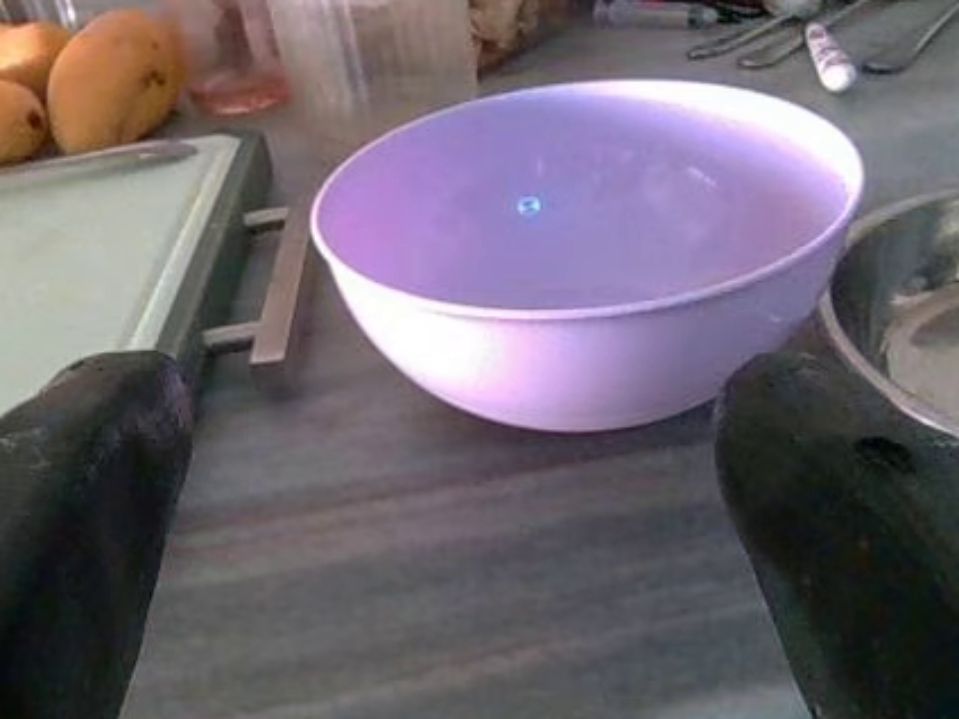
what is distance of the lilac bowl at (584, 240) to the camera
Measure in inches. 11.2 inches
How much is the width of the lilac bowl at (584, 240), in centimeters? 11.5 centimeters
